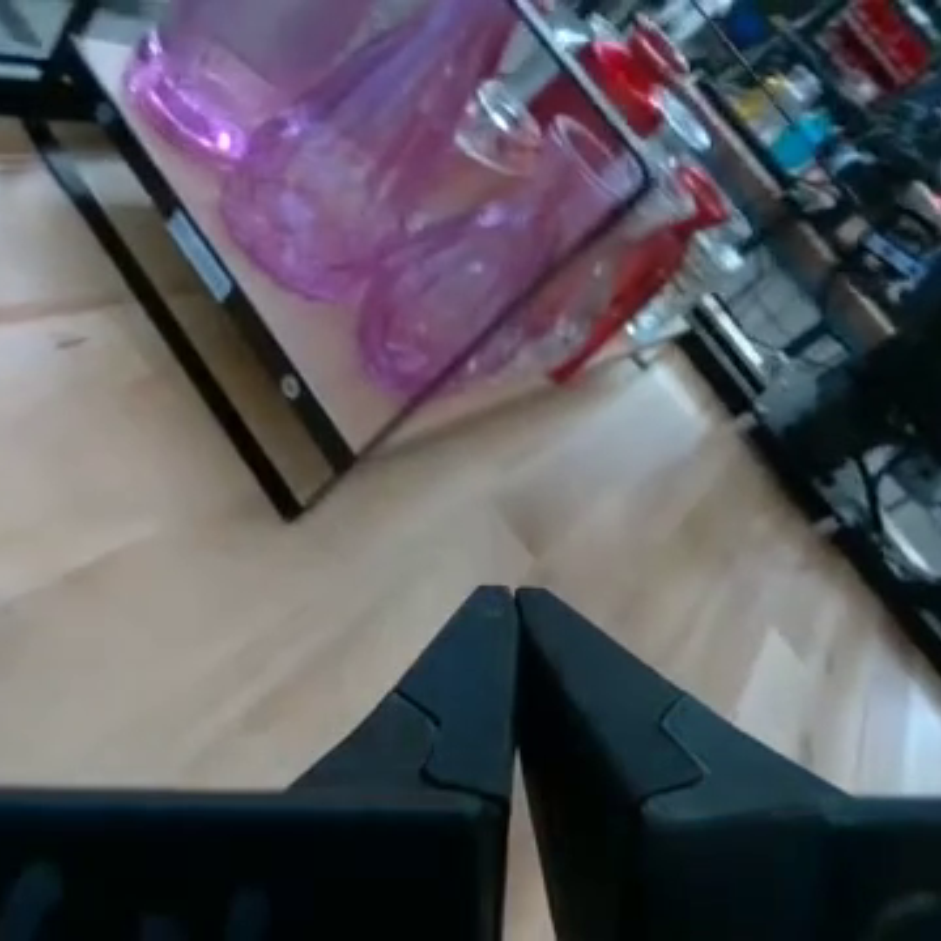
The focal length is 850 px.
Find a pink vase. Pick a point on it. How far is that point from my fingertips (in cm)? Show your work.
Where the fingertips would meet: pixel (522, 626), depth ~ 11.0 cm
Pink vase: pixel (338, 173), depth ~ 29.6 cm
Forward = object depth - fingertip depth = 29.6 - 11.0 = 18.6 cm
Right of the fingertips ~ -4.7 cm
Down from the fingertips ~ -12.5 cm
Straight-line distance = sqrt(forward**2 + right**2 + down**2) = sqrt(18.6**2 + (-4.7)**2 + (-12.5)**2) = 22.9 cm
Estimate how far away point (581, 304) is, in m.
0.346
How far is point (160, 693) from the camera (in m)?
0.248
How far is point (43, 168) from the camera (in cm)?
33.6
